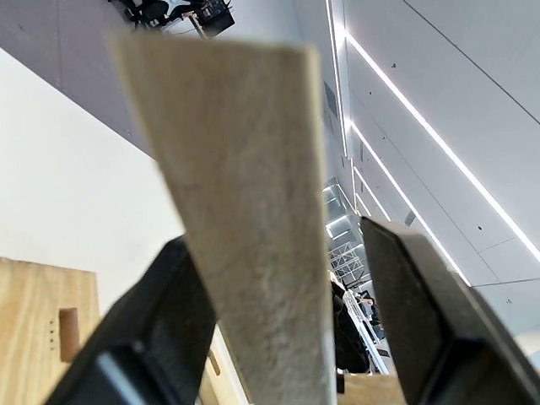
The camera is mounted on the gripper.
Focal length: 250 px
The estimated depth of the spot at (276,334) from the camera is 2.8 in.
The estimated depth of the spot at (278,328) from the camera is 2.8 in.
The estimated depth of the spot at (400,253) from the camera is 2.6 in.
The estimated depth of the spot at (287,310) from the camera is 2.7 in.
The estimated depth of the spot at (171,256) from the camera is 2.6 in.
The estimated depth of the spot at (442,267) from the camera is 2.4 in.
